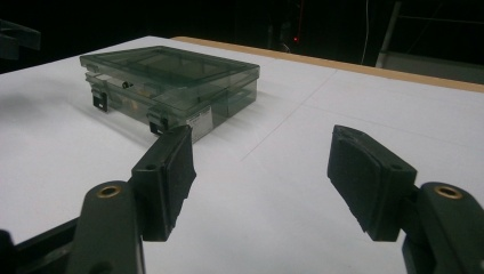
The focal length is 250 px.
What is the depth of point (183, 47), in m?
0.571
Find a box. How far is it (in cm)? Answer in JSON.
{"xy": [171, 87], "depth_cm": 22.9}
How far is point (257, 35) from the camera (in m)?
1.633
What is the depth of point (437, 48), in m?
1.434
